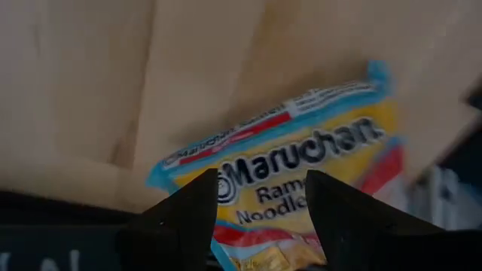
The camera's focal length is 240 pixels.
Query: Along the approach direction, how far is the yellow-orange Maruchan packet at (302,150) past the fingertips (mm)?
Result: about 28 mm
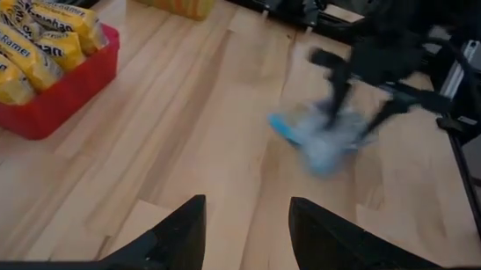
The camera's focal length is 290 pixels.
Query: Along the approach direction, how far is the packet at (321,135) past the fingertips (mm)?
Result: about 322 mm
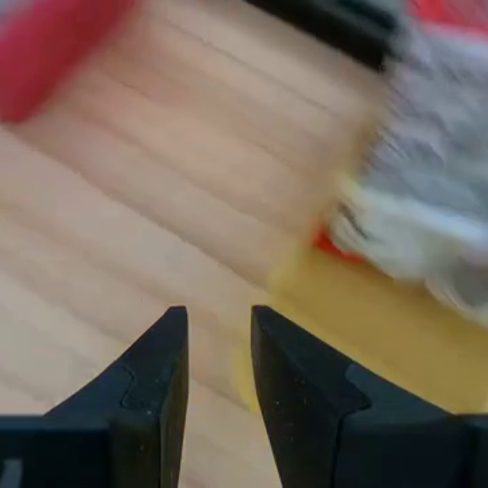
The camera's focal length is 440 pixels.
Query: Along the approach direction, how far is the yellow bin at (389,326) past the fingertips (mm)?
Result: about 85 mm
